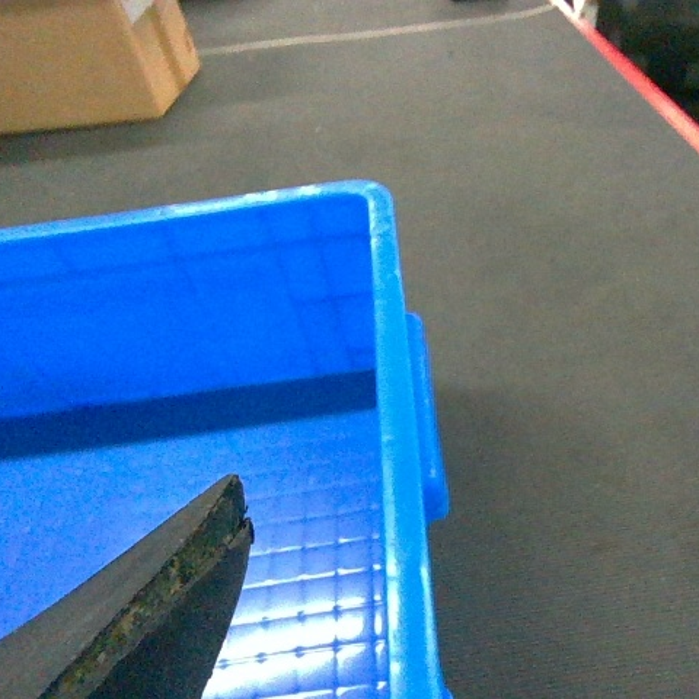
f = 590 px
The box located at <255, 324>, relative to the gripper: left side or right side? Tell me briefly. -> Left.
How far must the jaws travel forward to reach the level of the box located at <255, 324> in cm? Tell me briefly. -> I'd say 29.8 centimetres.
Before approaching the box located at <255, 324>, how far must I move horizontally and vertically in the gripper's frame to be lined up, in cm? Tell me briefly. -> You'd move 14.2 centimetres left and 11.6 centimetres down.
